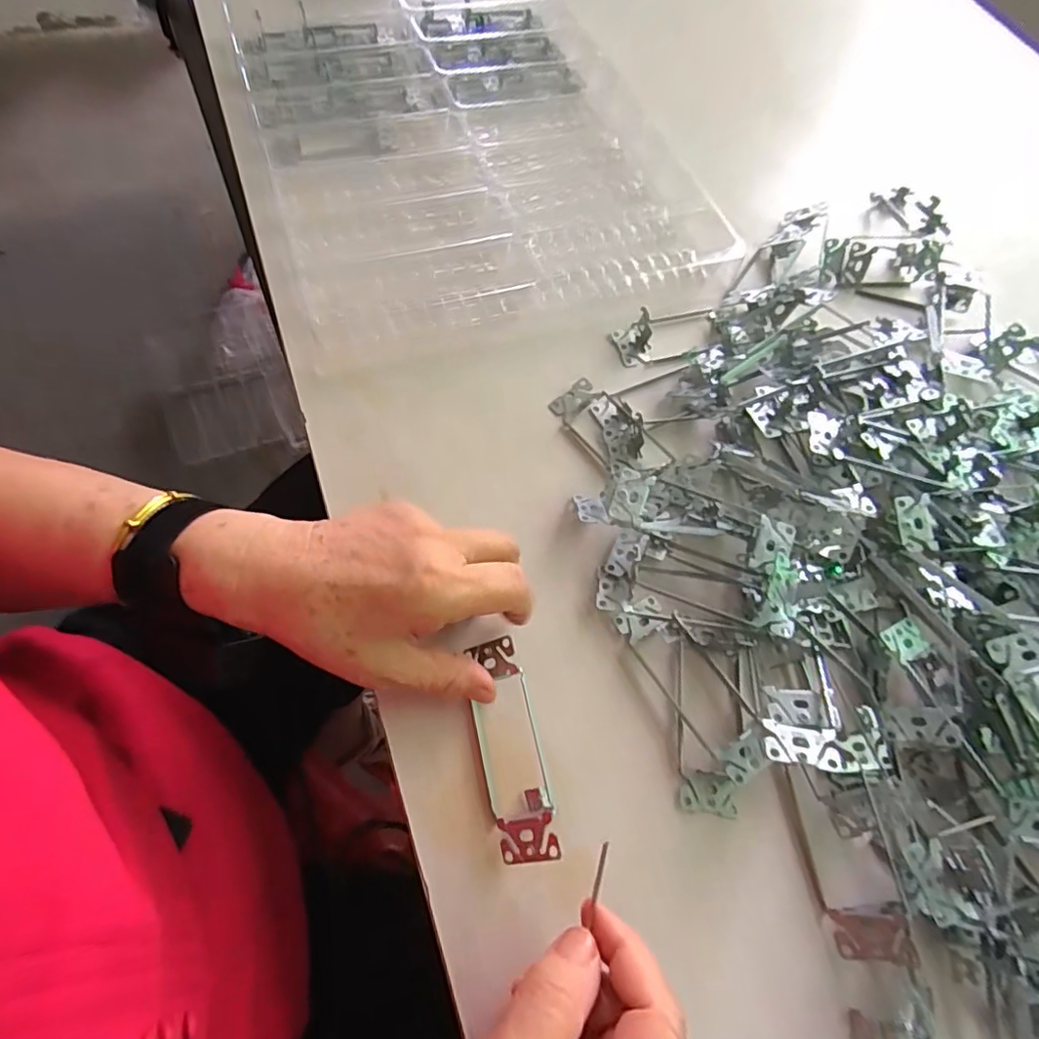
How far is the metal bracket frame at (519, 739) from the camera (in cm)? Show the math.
Edges: (486, 640), (535, 864)
Actual span ≈ 11.9 cm
Span in pixels = √((535 - 486)² + (864 - 640)²) = 229 px
Focal length ≈ 570 px
Depth = focal length · actual span / span in pixels = 570 · 11.9 / 229 = 29.6 cm
